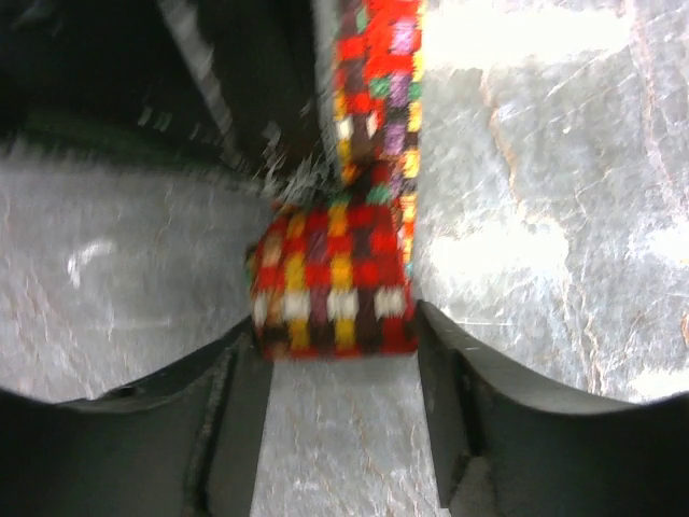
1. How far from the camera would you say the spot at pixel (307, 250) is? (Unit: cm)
10.8 centimetres
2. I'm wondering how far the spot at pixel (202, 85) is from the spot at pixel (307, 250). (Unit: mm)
45 millimetres
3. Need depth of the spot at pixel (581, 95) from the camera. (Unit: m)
0.132 metres
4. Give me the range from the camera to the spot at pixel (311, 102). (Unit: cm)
9.4 centimetres
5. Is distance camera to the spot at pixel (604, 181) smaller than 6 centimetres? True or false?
False
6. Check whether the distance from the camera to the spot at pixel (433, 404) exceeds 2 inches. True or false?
True
